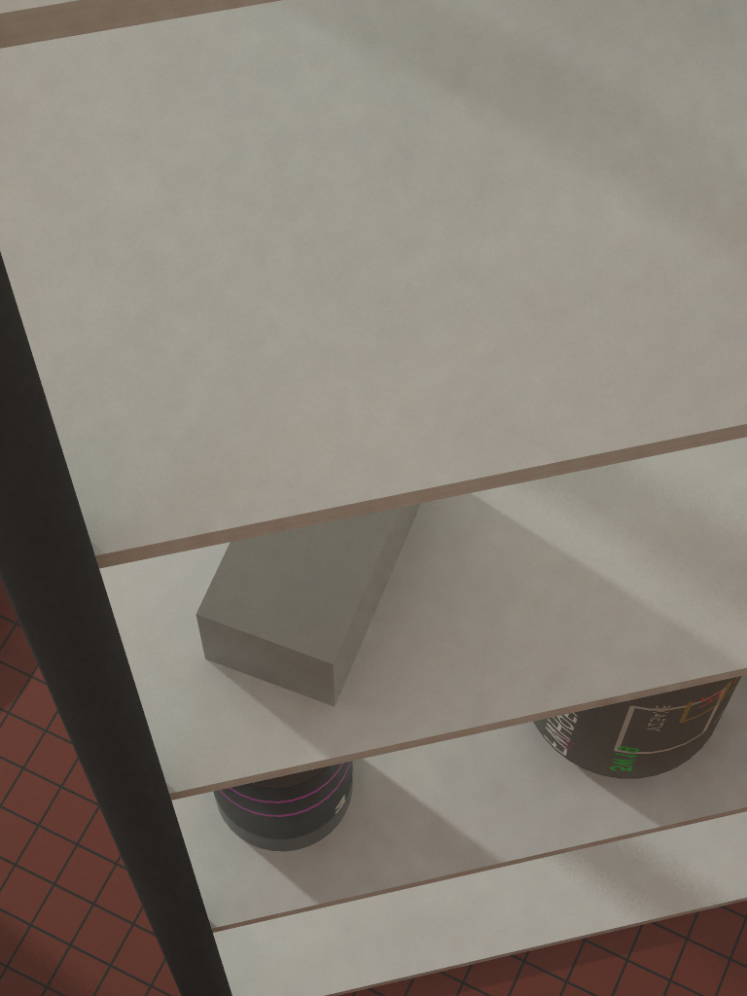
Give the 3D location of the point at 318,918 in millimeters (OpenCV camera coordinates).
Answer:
(-24, 182, 766)

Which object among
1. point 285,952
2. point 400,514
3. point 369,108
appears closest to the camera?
point 369,108

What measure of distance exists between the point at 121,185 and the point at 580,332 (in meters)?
0.106

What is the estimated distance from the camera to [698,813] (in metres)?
0.634

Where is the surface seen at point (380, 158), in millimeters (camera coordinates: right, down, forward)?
(2, -75, 394)

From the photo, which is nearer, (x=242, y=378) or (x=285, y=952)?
(x=242, y=378)

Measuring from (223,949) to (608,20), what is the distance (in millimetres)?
477

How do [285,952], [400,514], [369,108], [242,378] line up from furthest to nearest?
[285,952] → [400,514] → [369,108] → [242,378]

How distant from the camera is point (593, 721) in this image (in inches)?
23.47

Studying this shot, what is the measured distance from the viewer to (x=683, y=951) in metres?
0.766

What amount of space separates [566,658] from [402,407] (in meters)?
0.158

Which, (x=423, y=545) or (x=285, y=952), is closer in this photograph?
(x=423, y=545)

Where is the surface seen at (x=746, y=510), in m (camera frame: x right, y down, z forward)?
(0.110, 0.004, 0.522)

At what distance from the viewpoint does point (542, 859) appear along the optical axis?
0.778 metres

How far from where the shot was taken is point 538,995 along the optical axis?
0.757 metres

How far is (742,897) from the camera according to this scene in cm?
77.1

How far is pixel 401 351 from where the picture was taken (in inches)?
14.59

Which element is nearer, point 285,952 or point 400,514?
point 400,514

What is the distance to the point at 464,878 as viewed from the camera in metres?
0.774

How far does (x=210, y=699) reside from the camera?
1.620ft

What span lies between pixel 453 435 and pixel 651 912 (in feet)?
1.513

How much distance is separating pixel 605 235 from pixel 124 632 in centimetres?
19.4

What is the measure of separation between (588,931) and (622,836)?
14.7cm
